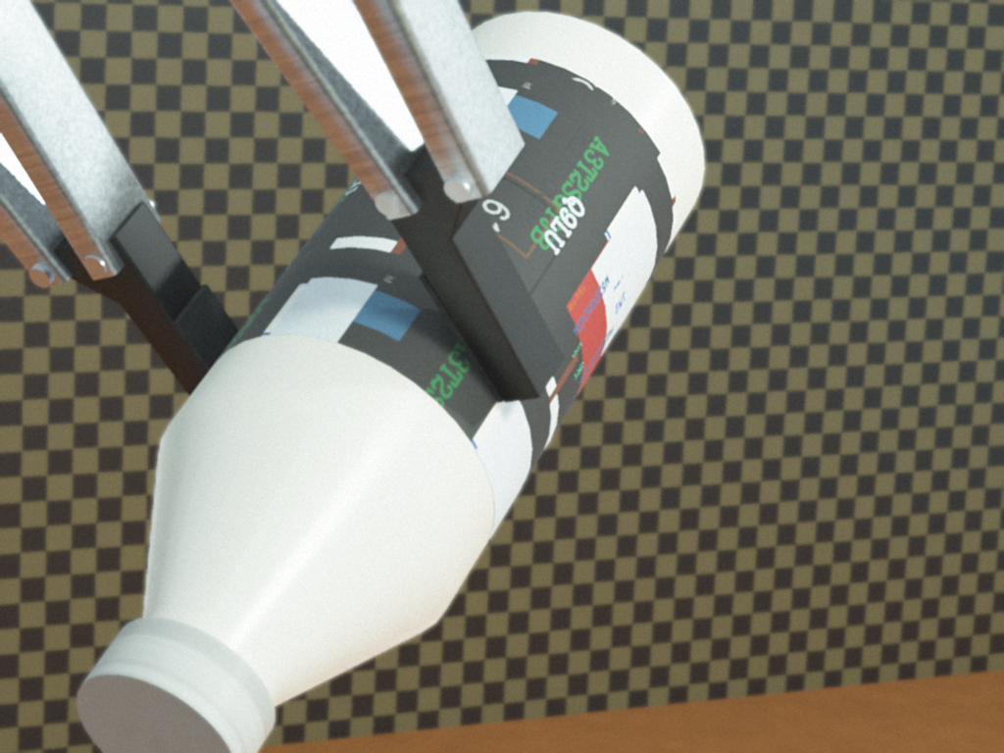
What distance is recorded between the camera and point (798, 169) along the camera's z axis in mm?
3641

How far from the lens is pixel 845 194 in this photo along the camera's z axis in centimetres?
368.2

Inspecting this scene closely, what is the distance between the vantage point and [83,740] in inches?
131.55

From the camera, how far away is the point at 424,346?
1.480ft

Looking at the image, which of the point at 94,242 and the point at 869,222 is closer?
the point at 94,242

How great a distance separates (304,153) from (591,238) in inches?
112.59

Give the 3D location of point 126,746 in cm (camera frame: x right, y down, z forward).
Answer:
(-6.2, 6.1, 43.0)

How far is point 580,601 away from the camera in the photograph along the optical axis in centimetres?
362.1

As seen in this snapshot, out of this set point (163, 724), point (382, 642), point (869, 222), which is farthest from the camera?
point (869, 222)

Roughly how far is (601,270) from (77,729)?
2942 mm

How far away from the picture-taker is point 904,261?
374.7cm

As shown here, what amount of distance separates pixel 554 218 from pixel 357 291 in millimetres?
44

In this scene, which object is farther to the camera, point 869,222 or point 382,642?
point 869,222

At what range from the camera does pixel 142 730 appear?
1.394 feet

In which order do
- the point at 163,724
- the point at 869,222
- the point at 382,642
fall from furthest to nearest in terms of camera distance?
the point at 869,222
the point at 382,642
the point at 163,724

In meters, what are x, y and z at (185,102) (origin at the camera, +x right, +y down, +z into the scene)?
(-0.393, -0.341, 3.240)

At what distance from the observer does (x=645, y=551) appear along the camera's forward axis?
365.1cm

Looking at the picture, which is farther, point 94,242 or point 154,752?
point 94,242

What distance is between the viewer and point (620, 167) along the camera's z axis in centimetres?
49.5

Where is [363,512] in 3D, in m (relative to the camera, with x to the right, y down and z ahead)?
(-0.023, 0.023, 0.434)

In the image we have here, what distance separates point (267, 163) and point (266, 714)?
2.906 meters

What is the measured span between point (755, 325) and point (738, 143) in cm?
25.9

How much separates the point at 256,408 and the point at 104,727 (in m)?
0.059
